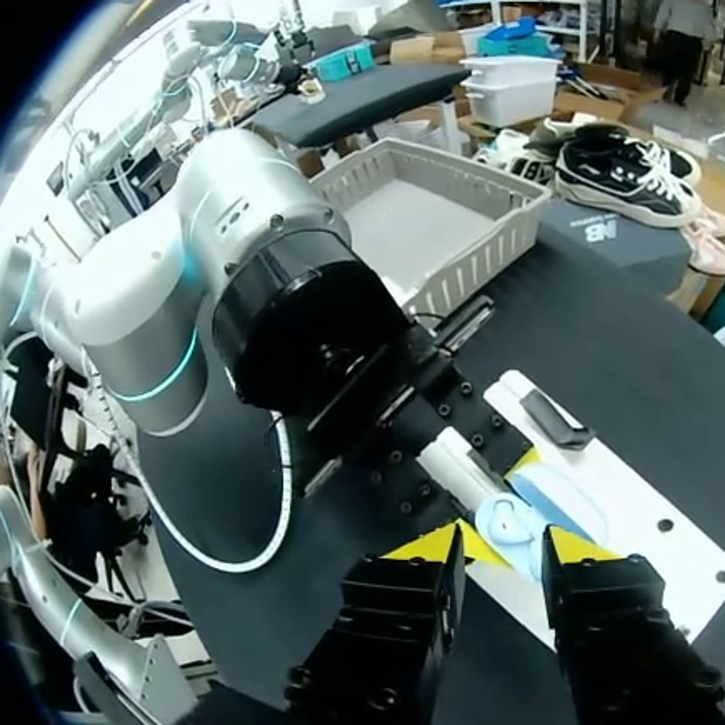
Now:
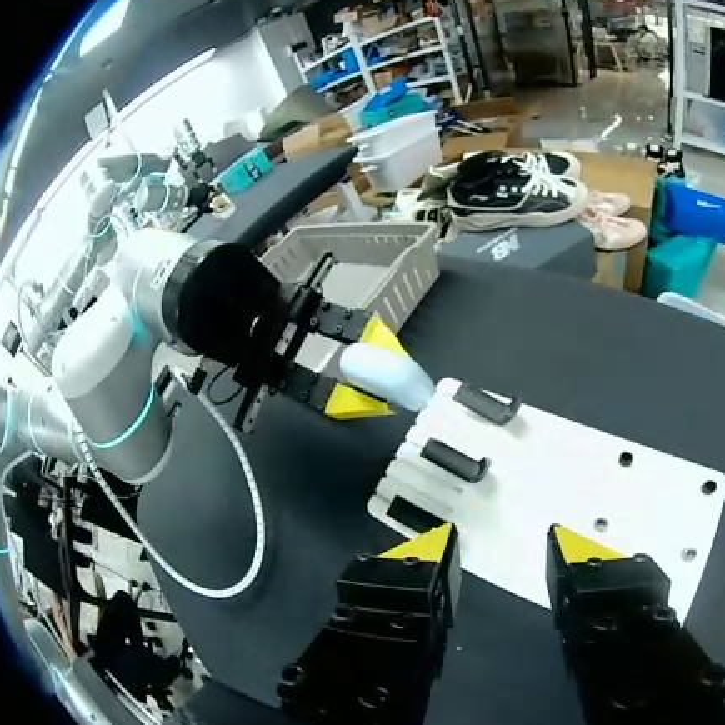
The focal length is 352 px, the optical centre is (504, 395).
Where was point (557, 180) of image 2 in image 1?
[675, 183]
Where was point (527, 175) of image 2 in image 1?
[647, 166]
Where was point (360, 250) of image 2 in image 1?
[453, 186]
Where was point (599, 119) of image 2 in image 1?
[713, 124]
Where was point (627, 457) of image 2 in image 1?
[667, 524]
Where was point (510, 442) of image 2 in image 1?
[565, 469]
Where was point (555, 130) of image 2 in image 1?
[670, 121]
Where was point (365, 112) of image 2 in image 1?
[485, 40]
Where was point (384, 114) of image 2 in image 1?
[504, 47]
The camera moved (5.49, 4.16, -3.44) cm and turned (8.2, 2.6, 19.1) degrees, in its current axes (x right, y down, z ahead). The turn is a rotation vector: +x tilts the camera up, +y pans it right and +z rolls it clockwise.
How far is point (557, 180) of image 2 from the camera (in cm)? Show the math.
Same point in image 1: (675, 183)
Lens distortion: too large to triangulate
Depth ≈ 62.9 cm
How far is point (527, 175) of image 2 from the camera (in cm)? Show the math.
Same point in image 1: (647, 166)
Lens distortion: too large to triangulate
Depth ≈ 63.0 cm
